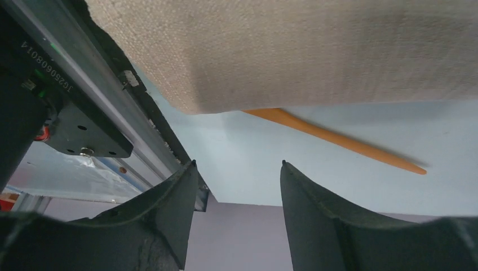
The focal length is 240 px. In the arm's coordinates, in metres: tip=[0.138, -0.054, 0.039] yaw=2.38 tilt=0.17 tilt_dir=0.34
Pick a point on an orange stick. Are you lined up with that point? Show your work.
Orange stick: at (274, 115)
Spot straight below the gripper: (242, 120)
Offset right in the image ≈ 0.021 m
Offset up in the image ≈ 0.012 m
Image right, in the arm's axes = (cos(yaw), sin(yaw)) = (cos(2.38), sin(2.38)) = (-0.724, 0.690)
Image up, in the arm's axes = (-sin(yaw), cos(yaw)) = (-0.690, -0.724)
Move = offset right × image right + offset up × image up = 0.021 × (-0.724, 0.690) + 0.012 × (-0.690, -0.724) = (-0.023, 0.006) m
Goal = tip + move = (0.138, -0.054) + (-0.023, 0.006) = (0.115, -0.048) m
Distance to move = √((-0.023)² + 0.006²) = 0.024 m
Lined up (within 0.02 m)? 0.024 ≥ 0.02, so no
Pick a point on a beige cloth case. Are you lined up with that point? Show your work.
Beige cloth case: at (231, 55)
Spot straight below the gripper: (242, 120)
Offset right in the image ≈ -0.003 m
Offset up in the image ≈ 0.077 m
Image right, in the arm's axes = (cos(yaw), sin(yaw)) = (cos(2.38), sin(2.38)) = (-0.724, 0.690)
Image up, in the arm's axes = (-sin(yaw), cos(yaw)) = (-0.690, -0.724)
Move = offset right × image right + offset up × image up = -0.003 × (-0.724, 0.690) + 0.077 × (-0.690, -0.724) = (-0.051, -0.058) m
Goal = tip + move = (0.138, -0.054) + (-0.051, -0.058) = (0.087, -0.112) m
Distance to move = √((-0.051)² + (-0.058)²) = 0.077 m
Lined up (within 0.02 m)? 0.077 ≥ 0.02, so no
